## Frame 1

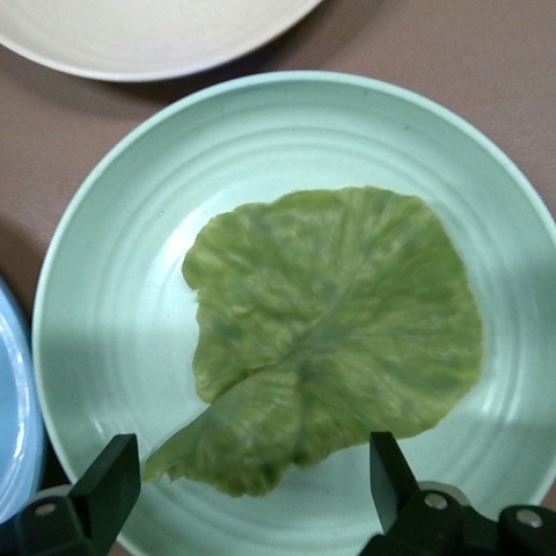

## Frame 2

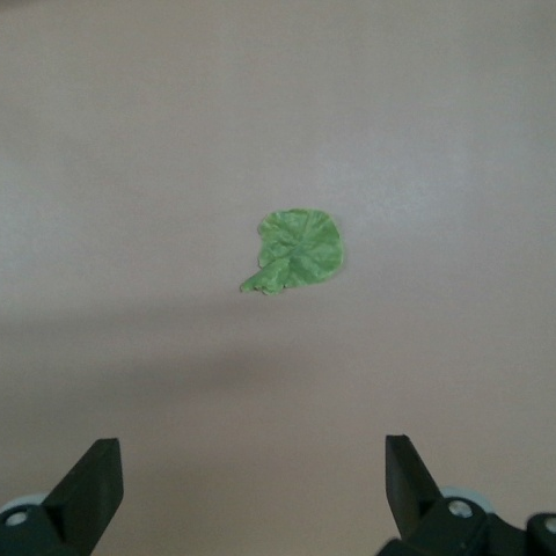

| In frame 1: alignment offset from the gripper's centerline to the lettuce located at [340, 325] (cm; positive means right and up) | (+3.2, +4.1) |
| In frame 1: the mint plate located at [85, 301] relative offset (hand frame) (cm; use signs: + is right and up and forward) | (-6.5, +5.0, +1.3) |
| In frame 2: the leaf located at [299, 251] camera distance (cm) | 59.4 |
